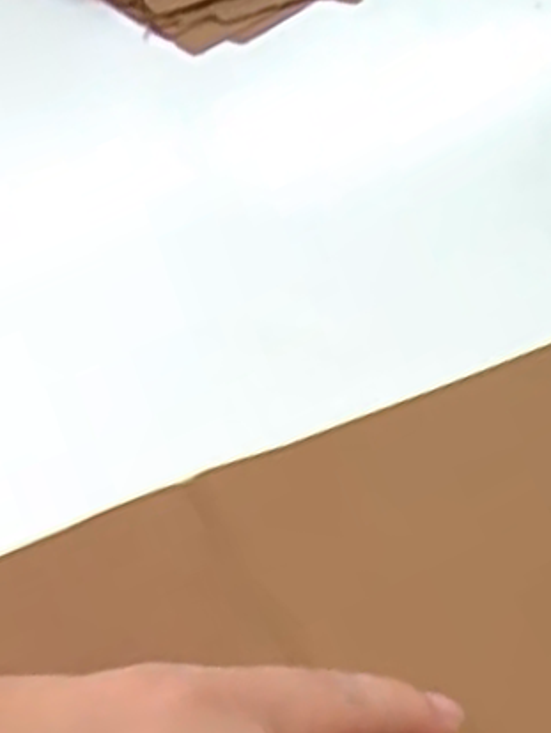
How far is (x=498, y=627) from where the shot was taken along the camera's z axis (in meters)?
0.30

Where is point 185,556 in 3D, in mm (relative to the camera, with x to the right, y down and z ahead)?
(-22, 47, 297)

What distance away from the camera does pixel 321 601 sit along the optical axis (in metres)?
0.30

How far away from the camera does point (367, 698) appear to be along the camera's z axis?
9.13 inches

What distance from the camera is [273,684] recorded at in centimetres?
22.1

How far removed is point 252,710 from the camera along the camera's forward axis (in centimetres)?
21.2

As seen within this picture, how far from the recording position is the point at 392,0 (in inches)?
18.09

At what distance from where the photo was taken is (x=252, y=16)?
1.439 feet

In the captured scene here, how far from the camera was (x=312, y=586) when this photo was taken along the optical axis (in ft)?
0.99

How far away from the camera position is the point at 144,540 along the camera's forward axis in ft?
0.97
